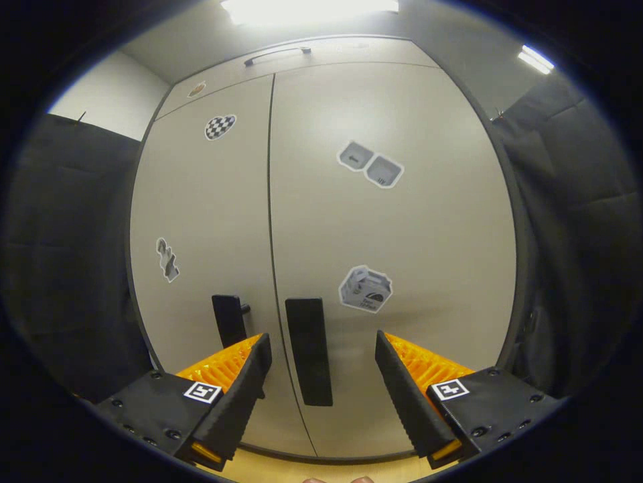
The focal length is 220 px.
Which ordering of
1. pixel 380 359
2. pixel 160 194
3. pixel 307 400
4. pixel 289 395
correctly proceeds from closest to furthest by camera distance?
pixel 380 359 → pixel 307 400 → pixel 289 395 → pixel 160 194

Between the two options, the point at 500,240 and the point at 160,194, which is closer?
the point at 500,240

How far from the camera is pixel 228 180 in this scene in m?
0.218

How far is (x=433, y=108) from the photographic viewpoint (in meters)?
0.185

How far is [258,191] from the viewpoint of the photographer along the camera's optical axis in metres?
0.212

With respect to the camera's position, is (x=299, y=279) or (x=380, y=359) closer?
(x=380, y=359)

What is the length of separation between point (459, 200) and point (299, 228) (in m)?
0.165

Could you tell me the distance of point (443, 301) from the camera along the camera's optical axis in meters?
0.180

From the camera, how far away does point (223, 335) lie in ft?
0.541

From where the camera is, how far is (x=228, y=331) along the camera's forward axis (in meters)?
0.164

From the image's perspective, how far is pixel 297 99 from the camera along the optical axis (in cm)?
21.2

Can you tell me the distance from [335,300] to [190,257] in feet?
0.577

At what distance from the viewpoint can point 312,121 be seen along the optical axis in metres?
0.207

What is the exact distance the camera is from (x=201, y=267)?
0.715 ft

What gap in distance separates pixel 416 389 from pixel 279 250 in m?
0.173

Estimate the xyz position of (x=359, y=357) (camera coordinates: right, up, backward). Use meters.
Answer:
(0.039, -0.134, -0.189)

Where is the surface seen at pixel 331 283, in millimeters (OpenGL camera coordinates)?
(9, -44, -196)

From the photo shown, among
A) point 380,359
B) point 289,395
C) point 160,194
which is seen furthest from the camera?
point 160,194

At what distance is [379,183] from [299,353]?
0.195 m

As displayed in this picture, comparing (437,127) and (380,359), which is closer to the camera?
(380,359)

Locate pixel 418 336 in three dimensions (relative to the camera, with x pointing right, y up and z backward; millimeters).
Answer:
(98, -108, -181)

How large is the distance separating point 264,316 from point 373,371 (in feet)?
0.443
